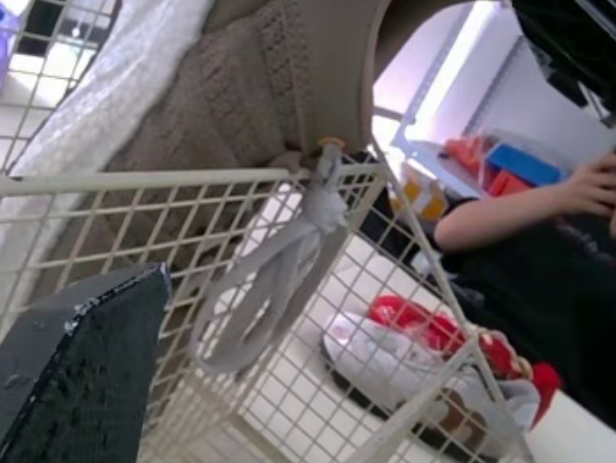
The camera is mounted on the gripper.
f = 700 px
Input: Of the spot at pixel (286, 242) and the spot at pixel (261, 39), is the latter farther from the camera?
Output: Nope
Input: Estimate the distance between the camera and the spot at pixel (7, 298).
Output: About 188 millimetres
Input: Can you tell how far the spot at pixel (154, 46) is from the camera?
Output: About 197 millimetres
